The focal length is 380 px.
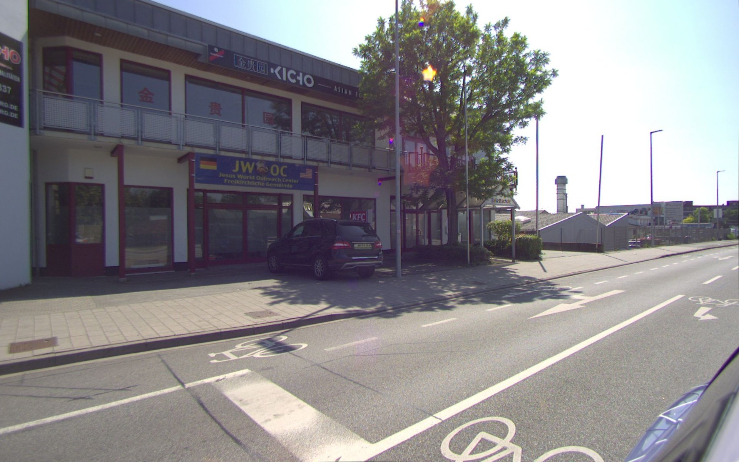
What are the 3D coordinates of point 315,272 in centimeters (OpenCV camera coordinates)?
(-144, 128, 1121)

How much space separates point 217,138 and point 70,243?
537 centimetres

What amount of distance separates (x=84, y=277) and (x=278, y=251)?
590 centimetres

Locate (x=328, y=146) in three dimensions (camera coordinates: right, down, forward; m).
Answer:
(-1.45, -3.14, 15.59)

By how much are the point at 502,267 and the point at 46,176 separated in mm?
15624

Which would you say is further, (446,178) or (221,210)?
(446,178)

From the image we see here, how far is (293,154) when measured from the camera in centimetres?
1448

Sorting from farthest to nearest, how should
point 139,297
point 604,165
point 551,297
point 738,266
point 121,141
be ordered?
point 604,165
point 738,266
point 121,141
point 551,297
point 139,297

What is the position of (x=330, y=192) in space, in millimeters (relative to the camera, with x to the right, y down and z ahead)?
(-1571, -1519, 17728)

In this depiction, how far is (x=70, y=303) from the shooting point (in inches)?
307

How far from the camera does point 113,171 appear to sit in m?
12.3

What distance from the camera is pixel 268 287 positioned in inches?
375

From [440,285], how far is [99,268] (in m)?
10.6

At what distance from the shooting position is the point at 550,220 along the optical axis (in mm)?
32638

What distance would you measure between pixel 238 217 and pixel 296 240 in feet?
13.2

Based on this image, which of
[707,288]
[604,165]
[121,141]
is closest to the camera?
[707,288]

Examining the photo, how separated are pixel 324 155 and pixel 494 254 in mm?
8173

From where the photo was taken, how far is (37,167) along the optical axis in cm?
1162

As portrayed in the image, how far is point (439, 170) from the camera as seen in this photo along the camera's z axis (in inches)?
647

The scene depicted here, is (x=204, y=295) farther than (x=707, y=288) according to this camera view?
No

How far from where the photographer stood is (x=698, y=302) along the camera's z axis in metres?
7.77

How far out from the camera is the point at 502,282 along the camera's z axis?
37.8ft

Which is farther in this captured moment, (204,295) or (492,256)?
(492,256)
